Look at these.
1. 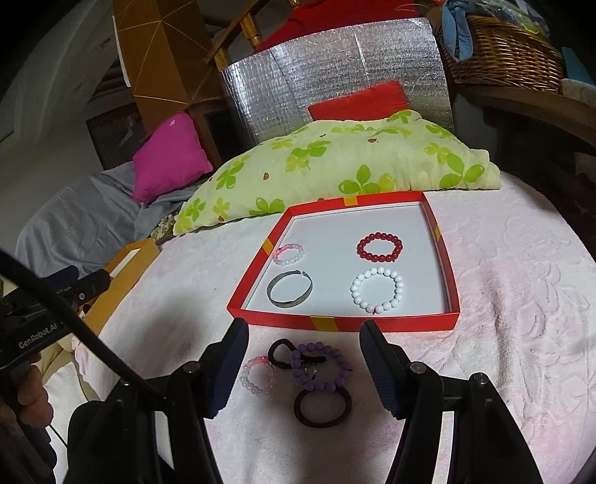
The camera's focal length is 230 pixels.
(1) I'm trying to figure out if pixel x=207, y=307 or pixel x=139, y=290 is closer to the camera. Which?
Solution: pixel x=207, y=307
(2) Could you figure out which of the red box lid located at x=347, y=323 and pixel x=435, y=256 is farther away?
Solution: pixel x=435, y=256
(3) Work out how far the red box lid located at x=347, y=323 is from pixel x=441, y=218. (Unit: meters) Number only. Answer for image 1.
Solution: 0.262
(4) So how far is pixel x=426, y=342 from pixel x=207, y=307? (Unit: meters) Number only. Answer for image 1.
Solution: 0.314
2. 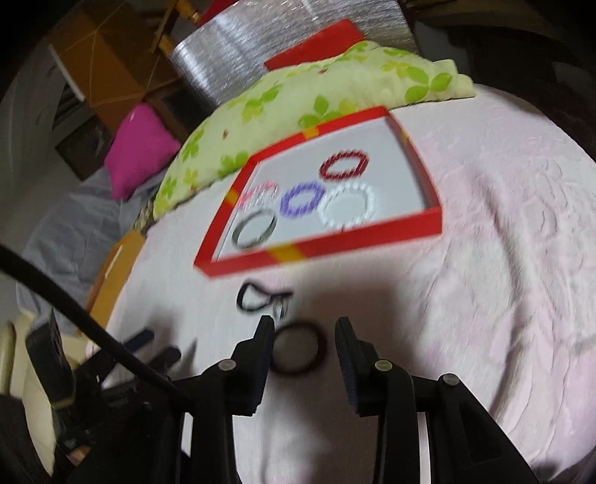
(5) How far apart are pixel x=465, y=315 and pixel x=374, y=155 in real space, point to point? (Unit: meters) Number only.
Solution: 0.220
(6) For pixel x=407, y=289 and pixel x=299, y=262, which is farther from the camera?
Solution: pixel x=299, y=262
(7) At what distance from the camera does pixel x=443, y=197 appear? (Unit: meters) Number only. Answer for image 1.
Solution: 0.382
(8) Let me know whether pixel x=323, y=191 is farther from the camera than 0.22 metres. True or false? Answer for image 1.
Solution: True.
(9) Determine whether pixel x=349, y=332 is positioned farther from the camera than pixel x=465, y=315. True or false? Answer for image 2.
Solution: False.
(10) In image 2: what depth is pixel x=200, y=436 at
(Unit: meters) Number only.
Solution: 0.044
